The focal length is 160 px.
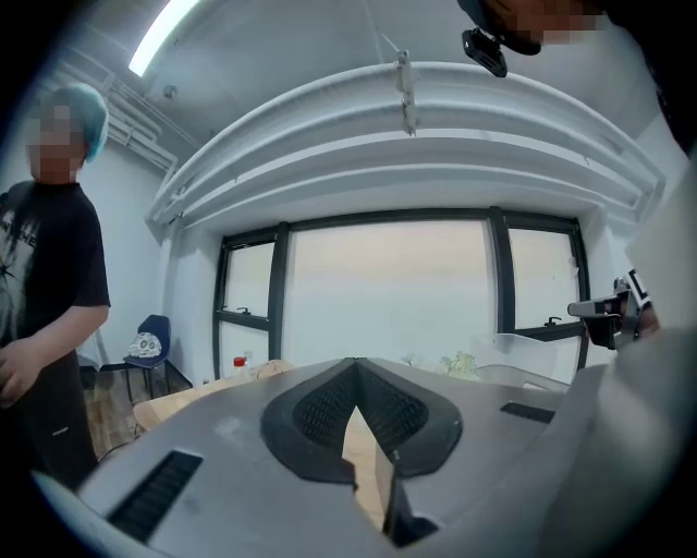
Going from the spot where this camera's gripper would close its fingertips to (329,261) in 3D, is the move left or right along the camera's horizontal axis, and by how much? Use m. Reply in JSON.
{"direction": "left", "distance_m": 0.172}

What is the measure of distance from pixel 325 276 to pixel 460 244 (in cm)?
98.3

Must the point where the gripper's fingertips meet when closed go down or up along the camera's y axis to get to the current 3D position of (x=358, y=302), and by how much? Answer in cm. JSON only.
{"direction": "down", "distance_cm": 10.9}

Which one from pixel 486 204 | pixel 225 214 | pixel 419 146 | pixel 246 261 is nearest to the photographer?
pixel 419 146

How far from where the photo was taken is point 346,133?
0.684 meters

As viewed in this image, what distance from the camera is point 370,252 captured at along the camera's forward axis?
3.763 ft

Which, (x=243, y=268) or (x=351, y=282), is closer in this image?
(x=351, y=282)

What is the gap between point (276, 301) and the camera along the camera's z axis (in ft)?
4.033

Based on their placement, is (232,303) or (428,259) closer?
(428,259)

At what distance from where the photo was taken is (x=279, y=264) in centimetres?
127.2

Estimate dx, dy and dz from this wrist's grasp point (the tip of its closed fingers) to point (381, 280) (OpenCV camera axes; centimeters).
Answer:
(19.8, -4.1, 99.0)

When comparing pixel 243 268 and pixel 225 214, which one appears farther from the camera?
pixel 243 268

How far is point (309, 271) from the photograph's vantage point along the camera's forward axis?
4.135 ft

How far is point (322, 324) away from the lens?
117.3 cm

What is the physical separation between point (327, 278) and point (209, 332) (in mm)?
1465

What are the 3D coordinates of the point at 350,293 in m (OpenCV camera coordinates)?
(-0.008, 0.105, 1.147)

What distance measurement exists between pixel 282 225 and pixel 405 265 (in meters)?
1.045

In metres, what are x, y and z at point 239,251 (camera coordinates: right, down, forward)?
(-1.181, -0.291, 1.529)

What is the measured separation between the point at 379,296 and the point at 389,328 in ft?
0.720

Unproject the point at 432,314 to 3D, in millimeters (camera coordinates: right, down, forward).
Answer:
(522, 228, 980)

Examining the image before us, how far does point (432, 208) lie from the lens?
1010 millimetres

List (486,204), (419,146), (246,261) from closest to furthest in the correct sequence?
(419,146)
(486,204)
(246,261)

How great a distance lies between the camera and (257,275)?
4.616 feet

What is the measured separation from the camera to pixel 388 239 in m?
1.126

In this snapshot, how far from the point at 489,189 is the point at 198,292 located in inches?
98.66

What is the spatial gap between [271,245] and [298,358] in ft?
3.238

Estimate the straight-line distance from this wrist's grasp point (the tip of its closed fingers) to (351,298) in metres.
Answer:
1.035
